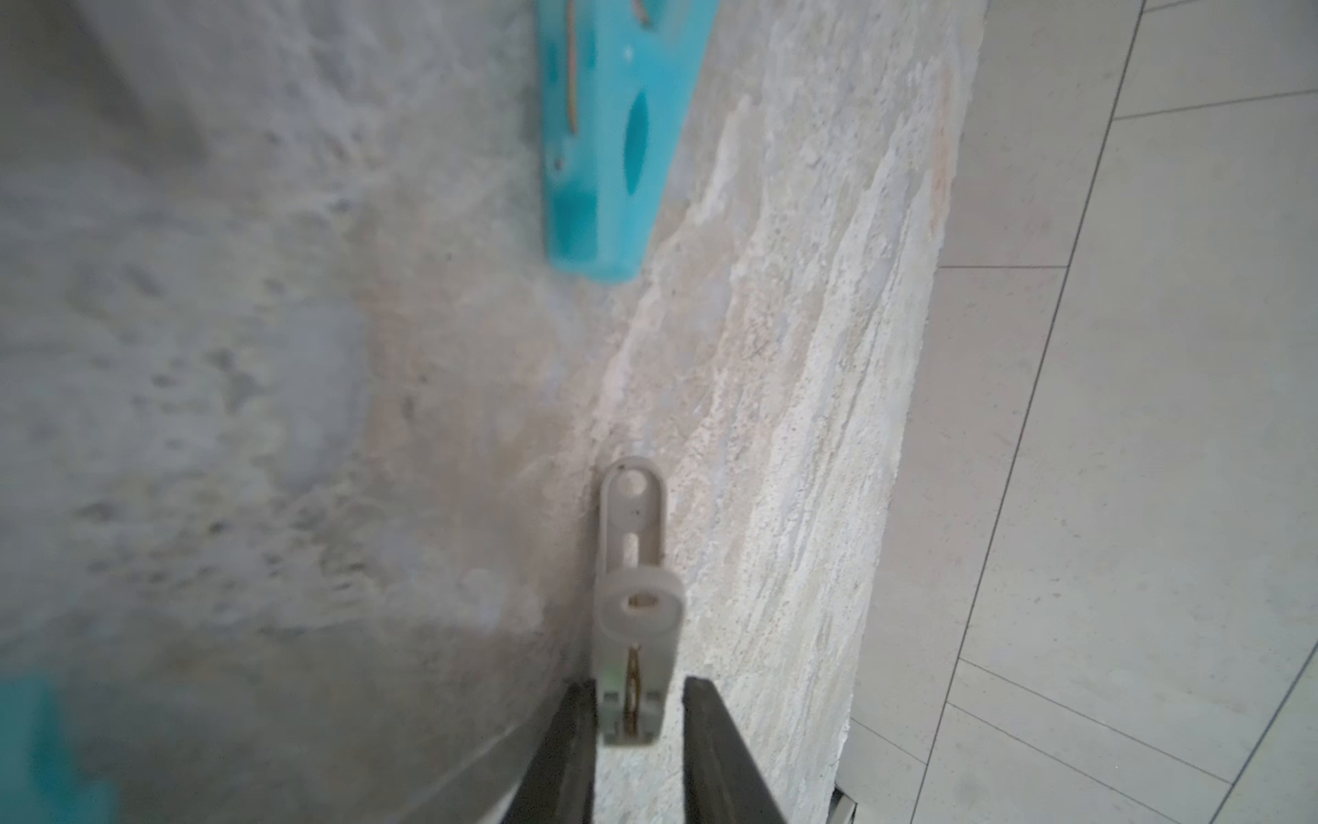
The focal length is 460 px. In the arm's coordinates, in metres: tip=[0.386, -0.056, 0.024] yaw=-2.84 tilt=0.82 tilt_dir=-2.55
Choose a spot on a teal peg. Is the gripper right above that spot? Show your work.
Teal peg: at (614, 141)
Going straight down, the gripper lands at: (642, 700)
Error right in the image: about -0.014 m
Error up in the image: about 0.092 m
Image right, in the arm's axes = (cos(yaw), sin(yaw)) = (cos(-2.84), sin(-2.84)) = (-0.955, -0.297)
Image up, in the arm's axes = (-sin(yaw), cos(yaw)) = (0.297, -0.955)
Move = error right * image right + error up * image up = -0.014 * (-0.955, -0.297) + 0.092 * (0.297, -0.955) = (0.041, -0.084) m
New position = tip + move = (0.386, -0.056) + (0.041, -0.084) = (0.427, -0.140) m
Distance to move = sqrt(0.041^2 + (-0.084)^2) = 0.093 m
Lined up (within 0.02 m)? 0.093 >= 0.02, so no
